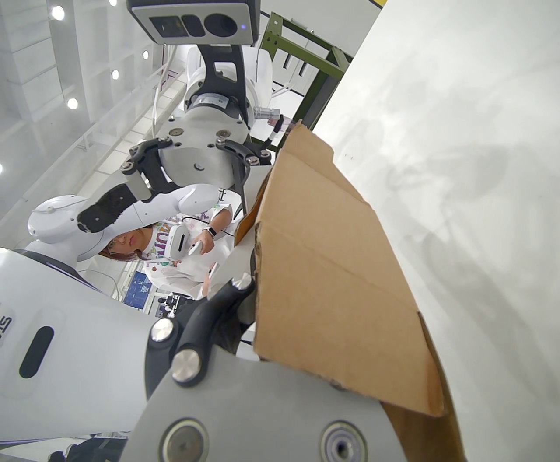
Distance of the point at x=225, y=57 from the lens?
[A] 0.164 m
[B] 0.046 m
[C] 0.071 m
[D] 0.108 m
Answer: A
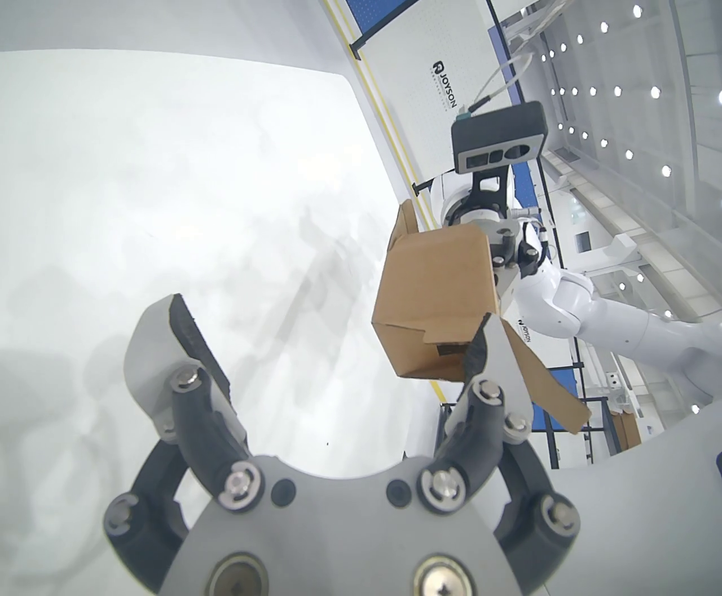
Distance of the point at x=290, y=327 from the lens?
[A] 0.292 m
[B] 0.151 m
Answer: A
